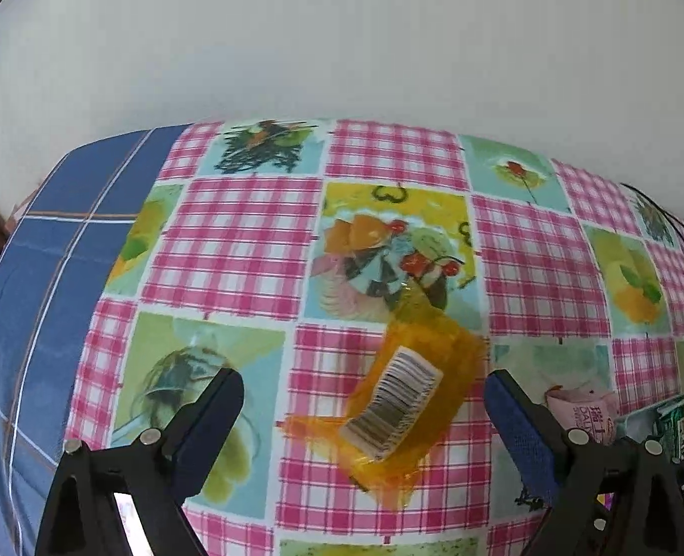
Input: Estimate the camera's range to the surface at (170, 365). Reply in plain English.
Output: Maybe 0.171 metres.
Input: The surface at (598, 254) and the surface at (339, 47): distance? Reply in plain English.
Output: Looks like 0.311 metres.
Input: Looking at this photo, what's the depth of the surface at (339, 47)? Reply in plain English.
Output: Somewhere near 0.231 metres.
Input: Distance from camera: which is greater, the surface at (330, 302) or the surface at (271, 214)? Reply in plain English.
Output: The surface at (271, 214) is deeper.
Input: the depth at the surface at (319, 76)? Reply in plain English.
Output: Approximately 0.256 metres.
